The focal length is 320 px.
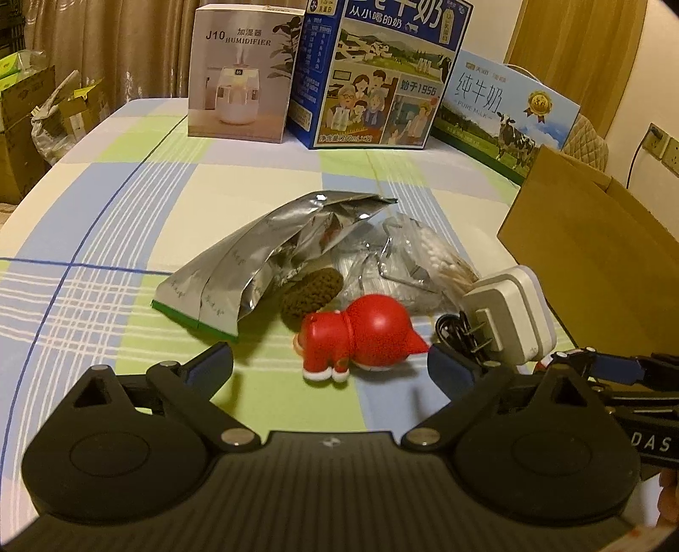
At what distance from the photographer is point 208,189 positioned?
0.979ft

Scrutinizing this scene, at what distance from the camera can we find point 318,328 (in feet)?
0.551

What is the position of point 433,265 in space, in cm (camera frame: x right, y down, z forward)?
(7.1, -0.3, 21.1)

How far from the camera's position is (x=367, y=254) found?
8.62 inches

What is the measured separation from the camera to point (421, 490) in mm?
44

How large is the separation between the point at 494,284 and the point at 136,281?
9.68 inches

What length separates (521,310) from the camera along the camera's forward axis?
167 mm

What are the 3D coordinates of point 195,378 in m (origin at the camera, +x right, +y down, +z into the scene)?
(-0.050, 0.040, 0.104)

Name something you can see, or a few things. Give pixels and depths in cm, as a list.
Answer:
- desk (127,221): 24.2 cm
- red round-headed plastic figurine (361,336): 16.9 cm
- white plug adapter (509,314): 16.8 cm
- crumpled silver foil pouch (263,263): 17.5 cm

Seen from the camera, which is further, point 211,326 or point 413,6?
point 413,6

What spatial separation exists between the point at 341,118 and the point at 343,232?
9.76 inches

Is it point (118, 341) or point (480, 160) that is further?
point (480, 160)

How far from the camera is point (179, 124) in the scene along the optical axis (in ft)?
1.332

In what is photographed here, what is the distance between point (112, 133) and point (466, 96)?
2.033ft

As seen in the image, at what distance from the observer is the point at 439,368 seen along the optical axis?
4.95 inches

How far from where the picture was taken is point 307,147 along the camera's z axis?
40.9 centimetres

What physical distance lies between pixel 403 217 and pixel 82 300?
25.6cm
